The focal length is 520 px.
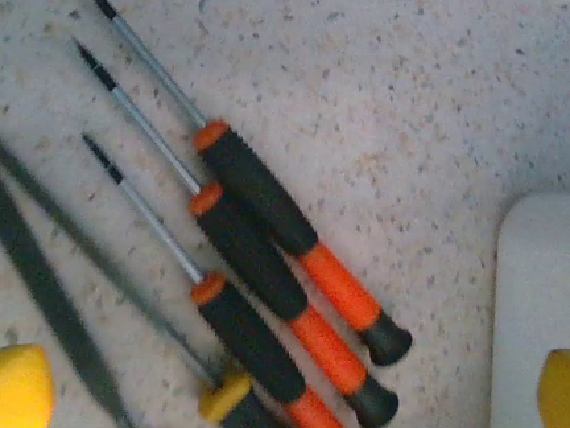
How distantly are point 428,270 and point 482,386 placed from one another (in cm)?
5.6

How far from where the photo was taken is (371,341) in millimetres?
164

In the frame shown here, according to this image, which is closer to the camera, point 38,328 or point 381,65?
point 38,328

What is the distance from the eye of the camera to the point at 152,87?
13.9cm

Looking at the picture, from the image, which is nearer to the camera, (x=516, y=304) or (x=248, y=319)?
(x=248, y=319)

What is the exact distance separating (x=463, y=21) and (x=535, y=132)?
0.177 feet

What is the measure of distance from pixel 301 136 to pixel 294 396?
7.8 cm

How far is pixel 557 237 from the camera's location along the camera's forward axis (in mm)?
168

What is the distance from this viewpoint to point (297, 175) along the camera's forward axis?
0.160m

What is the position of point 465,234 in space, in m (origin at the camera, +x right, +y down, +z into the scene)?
(0.066, 0.007, 0.190)

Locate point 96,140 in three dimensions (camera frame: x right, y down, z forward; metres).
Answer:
(-0.050, -0.019, 0.135)

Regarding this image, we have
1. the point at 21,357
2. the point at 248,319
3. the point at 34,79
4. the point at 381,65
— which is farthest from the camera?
the point at 381,65

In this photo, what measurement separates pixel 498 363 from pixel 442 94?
10.3cm

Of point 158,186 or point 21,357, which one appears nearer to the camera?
point 21,357

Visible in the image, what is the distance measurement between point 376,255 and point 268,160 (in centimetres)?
5.1

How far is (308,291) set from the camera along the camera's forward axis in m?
0.165

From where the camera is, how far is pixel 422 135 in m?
0.177

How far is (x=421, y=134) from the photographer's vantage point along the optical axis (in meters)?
0.177

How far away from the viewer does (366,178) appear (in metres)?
0.170

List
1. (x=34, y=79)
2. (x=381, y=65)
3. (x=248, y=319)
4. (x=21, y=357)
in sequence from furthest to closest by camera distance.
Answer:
(x=381, y=65)
(x=248, y=319)
(x=34, y=79)
(x=21, y=357)

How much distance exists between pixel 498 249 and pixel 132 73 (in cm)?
14.5

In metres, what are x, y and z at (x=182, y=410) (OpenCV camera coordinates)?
(-0.030, 0.057, 0.153)

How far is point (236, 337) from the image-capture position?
0.482 ft
